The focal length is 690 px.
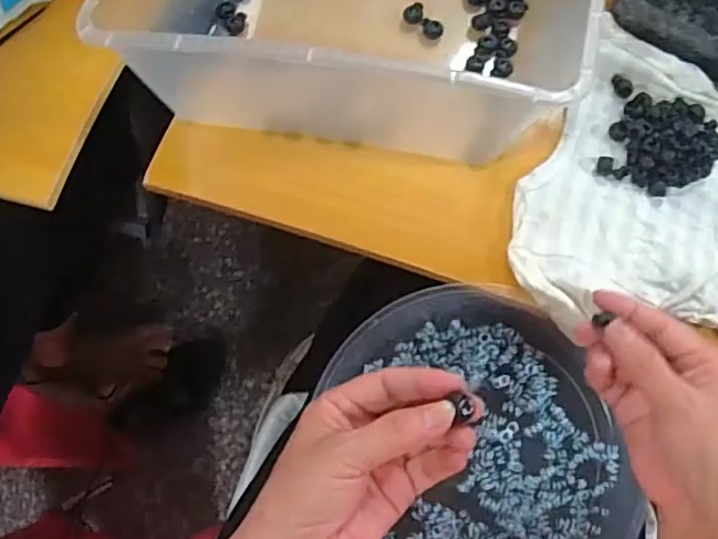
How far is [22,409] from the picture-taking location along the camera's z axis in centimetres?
63.8

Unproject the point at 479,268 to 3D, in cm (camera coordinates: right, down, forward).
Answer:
(8.1, -0.1, 46.0)

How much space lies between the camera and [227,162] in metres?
0.493

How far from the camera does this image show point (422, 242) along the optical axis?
0.468 metres

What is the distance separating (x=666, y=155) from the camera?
1.549 ft

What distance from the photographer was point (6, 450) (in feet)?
2.003

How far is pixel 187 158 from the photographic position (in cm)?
49.5

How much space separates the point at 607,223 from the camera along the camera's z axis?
1.552 feet

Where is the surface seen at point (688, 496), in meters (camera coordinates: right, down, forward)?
(0.174, 0.119, 0.319)

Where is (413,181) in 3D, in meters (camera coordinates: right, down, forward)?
(0.037, -0.063, 0.488)

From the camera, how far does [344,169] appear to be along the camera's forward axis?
0.493m

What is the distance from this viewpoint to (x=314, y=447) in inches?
12.70
